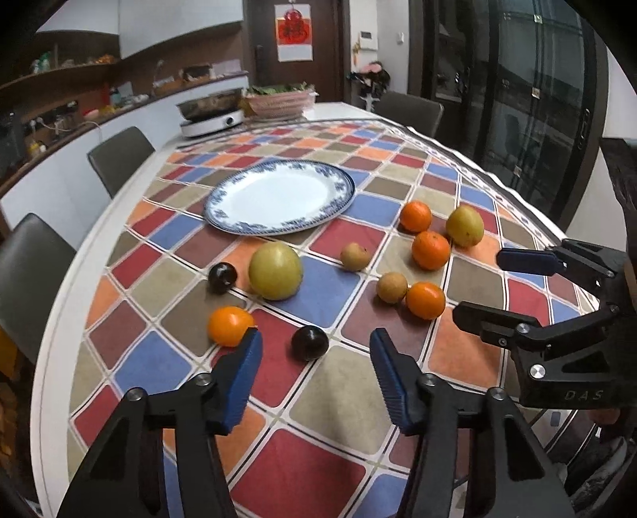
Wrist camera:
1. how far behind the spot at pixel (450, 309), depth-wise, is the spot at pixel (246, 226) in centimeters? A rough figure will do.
8 centimetres
